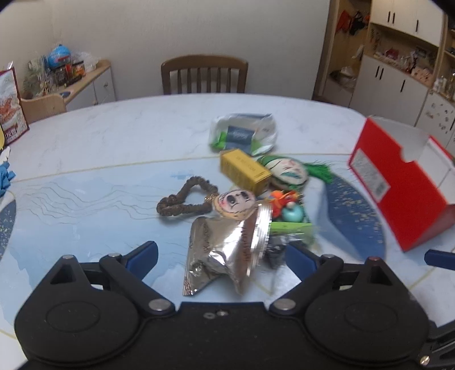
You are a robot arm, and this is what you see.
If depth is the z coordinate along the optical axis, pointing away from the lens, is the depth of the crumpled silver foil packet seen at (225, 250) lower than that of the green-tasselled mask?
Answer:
Yes.
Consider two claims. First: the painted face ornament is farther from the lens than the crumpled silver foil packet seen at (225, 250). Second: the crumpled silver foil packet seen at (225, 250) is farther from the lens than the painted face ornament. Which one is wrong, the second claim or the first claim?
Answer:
The second claim.
